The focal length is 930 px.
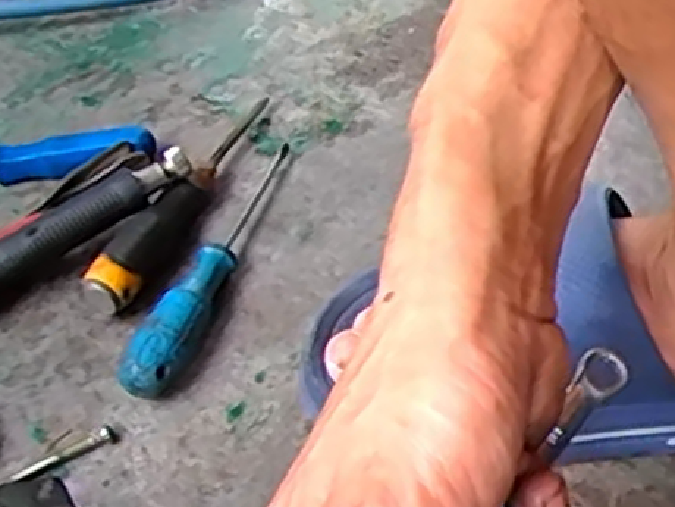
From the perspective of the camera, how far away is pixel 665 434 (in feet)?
1.326

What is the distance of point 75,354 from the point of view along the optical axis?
1.557 ft

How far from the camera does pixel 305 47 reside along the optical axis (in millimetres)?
676

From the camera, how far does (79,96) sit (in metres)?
0.649

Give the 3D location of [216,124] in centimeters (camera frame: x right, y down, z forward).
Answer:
(-8.0, -8.6, 61.4)

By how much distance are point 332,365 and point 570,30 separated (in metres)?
0.194

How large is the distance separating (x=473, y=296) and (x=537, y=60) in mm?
86

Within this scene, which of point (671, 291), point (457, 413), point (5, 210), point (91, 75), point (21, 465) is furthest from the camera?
point (91, 75)

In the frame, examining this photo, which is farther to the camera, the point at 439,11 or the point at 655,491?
the point at 439,11

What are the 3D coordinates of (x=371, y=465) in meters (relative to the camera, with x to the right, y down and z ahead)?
(0.008, 0.048, 0.212)

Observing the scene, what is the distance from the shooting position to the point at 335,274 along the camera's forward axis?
1.668ft

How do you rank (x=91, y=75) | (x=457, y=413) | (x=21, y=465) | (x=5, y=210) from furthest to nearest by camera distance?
(x=91, y=75), (x=5, y=210), (x=21, y=465), (x=457, y=413)

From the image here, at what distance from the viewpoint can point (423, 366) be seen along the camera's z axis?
0.735 feet

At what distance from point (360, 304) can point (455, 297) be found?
22.4cm

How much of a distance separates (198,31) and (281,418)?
0.366m

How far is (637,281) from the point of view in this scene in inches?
15.20

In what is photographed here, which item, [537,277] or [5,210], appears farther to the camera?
[5,210]

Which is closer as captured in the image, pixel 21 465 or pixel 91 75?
pixel 21 465

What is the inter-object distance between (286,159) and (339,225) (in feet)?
0.218

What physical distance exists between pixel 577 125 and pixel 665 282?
11.9 centimetres

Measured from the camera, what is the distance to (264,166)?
0.575 m

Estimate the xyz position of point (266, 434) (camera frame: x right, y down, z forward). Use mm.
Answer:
(-33, 85, 436)

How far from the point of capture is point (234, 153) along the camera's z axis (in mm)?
584
